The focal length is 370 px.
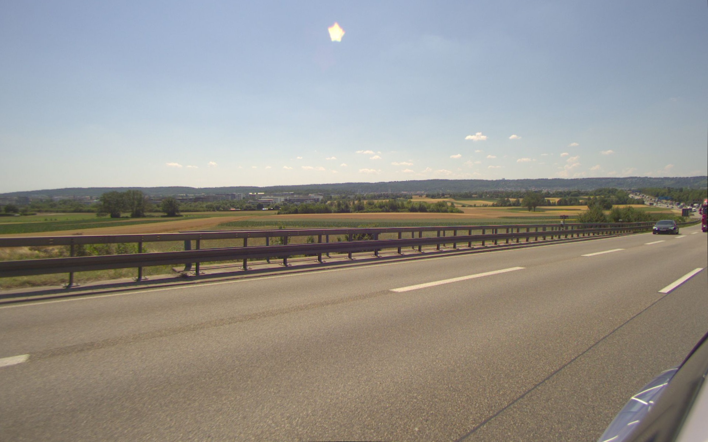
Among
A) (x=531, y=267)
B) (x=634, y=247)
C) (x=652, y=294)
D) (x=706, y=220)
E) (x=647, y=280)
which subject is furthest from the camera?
(x=706, y=220)

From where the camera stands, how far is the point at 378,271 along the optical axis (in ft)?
34.7

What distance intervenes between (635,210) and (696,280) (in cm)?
6059

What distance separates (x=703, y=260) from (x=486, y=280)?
1013 cm

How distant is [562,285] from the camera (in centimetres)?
826

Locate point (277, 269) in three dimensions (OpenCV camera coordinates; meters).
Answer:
(-2.08, 1.46, 10.55)

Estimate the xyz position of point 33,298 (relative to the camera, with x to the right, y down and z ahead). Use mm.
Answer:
(-5919, 1486, 6863)

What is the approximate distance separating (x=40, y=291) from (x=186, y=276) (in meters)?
2.78

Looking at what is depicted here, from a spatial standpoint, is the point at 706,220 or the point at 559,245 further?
the point at 706,220

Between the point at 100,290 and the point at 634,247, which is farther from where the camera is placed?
the point at 634,247

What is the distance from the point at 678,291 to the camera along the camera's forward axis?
761 cm

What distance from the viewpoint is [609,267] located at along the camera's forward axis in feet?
36.3

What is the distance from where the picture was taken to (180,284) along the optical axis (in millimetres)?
8554

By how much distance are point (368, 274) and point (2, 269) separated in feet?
25.5

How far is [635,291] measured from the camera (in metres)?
7.53

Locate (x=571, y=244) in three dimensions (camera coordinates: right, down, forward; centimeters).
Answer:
(1289, 155, 2120)

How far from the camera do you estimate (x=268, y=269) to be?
412 inches

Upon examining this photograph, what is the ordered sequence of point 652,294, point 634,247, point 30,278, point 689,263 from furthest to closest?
point 634,247 → point 689,263 → point 30,278 → point 652,294

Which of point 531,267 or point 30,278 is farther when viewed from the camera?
point 531,267

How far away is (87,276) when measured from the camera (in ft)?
27.9

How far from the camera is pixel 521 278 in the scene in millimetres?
9418

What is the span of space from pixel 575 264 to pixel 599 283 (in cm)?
381

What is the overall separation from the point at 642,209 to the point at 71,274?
2780 inches
